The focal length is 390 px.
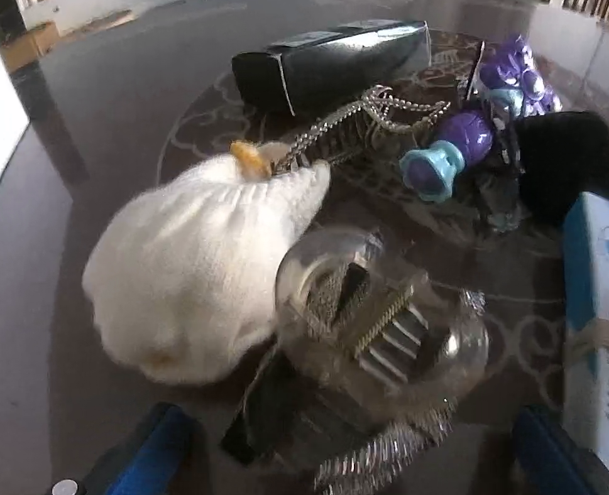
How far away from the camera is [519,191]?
161 mm

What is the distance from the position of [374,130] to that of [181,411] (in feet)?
0.46

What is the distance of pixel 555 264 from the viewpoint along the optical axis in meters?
0.14

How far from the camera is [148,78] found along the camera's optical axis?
0.27 m

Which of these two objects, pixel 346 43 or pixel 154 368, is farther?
pixel 346 43

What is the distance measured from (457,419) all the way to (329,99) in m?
0.16

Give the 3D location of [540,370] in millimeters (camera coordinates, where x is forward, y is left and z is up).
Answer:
(115, -84, -42)

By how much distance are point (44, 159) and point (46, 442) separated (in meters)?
0.19

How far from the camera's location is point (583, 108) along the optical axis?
0.23m

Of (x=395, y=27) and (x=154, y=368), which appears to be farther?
(x=395, y=27)

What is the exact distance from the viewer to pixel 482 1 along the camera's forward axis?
39.7 cm

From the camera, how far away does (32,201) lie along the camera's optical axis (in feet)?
0.64

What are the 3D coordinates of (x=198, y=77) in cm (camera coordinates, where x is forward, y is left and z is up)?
(26.1, 8.0, 12.6)

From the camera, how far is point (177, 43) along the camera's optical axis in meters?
0.32

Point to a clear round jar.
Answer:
[377, 319]

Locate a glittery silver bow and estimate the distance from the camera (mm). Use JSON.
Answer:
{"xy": [377, 463], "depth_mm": 93}

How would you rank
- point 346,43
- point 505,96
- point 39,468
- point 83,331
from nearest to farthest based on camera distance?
point 39,468
point 83,331
point 505,96
point 346,43

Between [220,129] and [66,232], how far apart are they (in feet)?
0.33

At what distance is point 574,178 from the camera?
0.472 ft
